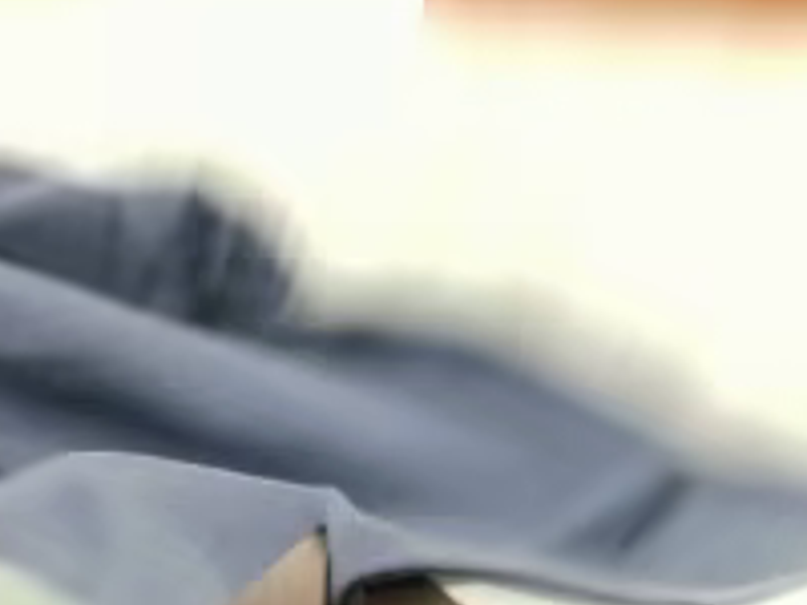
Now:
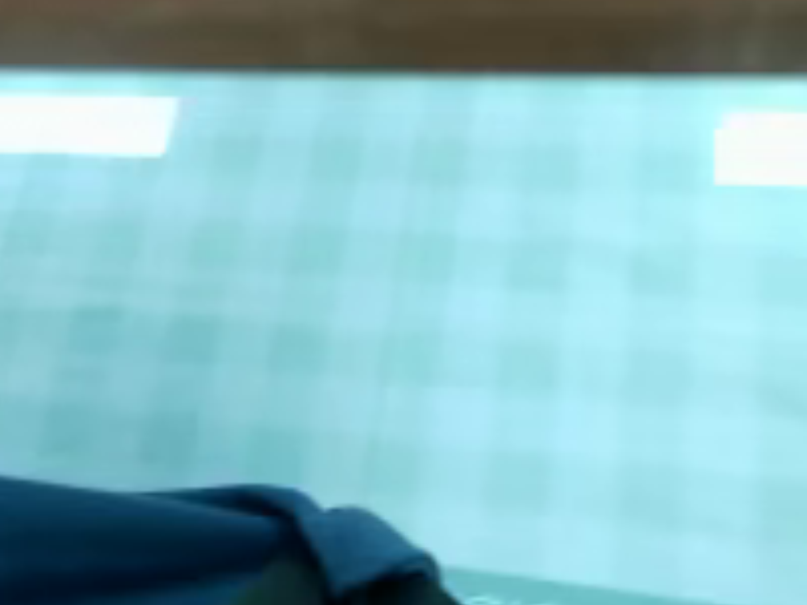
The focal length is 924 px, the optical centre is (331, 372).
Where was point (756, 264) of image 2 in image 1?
out of view
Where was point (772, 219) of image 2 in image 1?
out of view
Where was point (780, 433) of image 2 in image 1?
out of view
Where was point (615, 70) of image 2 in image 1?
out of view
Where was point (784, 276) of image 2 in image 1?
out of view
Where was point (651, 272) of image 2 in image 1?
out of view
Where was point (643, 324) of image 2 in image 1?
out of view
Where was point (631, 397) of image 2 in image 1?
out of view
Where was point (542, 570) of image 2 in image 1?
out of view
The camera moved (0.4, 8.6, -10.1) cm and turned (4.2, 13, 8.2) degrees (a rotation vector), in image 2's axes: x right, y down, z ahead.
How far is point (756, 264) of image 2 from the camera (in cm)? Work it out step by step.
In image 1: out of view, so can't triangulate
Depth ≈ 60.5 cm
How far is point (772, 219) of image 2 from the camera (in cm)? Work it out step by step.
In image 1: out of view, so can't triangulate
Depth ≈ 61.3 cm
